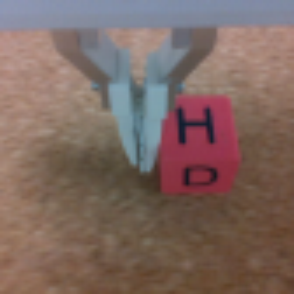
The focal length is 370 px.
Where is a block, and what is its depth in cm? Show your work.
Position in the image: (201, 152)
Endpoints: (162, 143), (236, 143)
Apparent span = 236 − 162 = 74 px
Actual span ≈ 3.1 cm
Distance from the camera = focal length × actual span ÷ apparent span = 370 × 3.1 ÷ 74 = 15.5 cm
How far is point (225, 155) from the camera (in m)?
0.152
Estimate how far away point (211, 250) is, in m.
0.171
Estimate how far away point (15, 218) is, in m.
0.184
